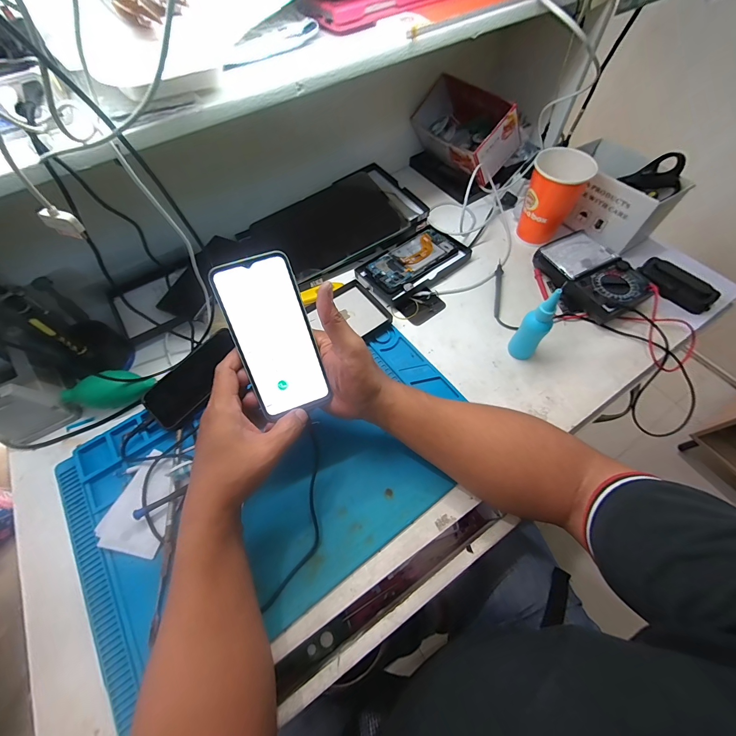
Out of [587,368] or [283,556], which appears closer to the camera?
[283,556]

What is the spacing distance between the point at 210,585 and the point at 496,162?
0.745m

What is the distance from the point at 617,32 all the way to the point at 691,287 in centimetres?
38.4

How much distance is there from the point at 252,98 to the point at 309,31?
0.127 metres

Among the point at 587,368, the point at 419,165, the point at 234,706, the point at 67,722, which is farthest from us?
the point at 419,165

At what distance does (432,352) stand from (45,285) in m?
0.503

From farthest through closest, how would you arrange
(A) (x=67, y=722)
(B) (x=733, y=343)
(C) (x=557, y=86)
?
(B) (x=733, y=343) > (C) (x=557, y=86) > (A) (x=67, y=722)

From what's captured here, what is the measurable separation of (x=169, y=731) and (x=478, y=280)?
607 mm

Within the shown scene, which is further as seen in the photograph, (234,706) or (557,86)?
(557,86)

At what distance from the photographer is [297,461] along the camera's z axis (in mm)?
401

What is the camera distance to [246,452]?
0.291m

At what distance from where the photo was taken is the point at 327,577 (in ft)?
1.154

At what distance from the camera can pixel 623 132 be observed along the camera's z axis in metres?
1.130

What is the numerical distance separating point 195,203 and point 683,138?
51.15 inches

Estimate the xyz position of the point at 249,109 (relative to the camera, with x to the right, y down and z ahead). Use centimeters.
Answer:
(-11.8, -25.7, 32.6)

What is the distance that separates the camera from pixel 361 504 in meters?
0.383

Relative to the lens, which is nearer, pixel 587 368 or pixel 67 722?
pixel 67 722

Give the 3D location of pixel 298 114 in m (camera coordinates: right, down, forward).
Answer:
(-0.133, -0.487, 0.630)

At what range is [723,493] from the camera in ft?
3.408

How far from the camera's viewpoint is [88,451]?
0.420 m

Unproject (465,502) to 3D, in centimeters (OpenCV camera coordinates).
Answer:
(11.4, 15.8, 38.4)

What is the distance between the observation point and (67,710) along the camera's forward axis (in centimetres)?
31.1

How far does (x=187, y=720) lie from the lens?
0.787ft
